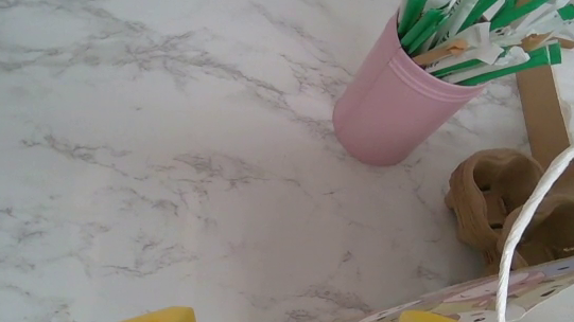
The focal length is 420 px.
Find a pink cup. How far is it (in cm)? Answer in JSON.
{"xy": [394, 105], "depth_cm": 38.0}
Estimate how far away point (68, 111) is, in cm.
40.8
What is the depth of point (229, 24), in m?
0.492
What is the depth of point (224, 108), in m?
0.453
